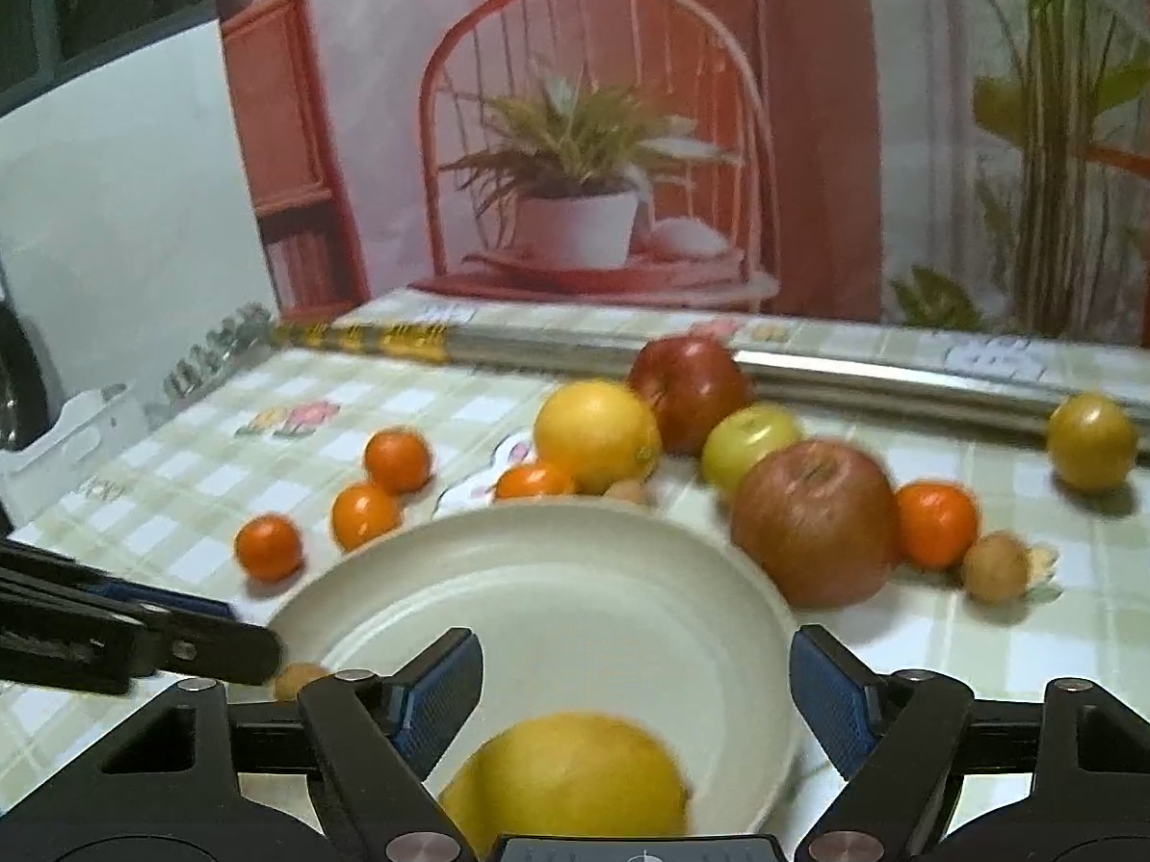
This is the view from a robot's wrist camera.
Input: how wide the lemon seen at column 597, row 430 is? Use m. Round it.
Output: 0.06 meters
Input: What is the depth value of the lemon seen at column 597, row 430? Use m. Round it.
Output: 0.32 meters
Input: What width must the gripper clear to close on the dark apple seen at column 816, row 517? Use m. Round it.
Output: 0.06 meters
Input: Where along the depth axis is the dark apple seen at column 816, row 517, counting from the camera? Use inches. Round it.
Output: 10 inches
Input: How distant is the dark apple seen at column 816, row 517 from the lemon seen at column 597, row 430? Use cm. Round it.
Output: 12 centimeters
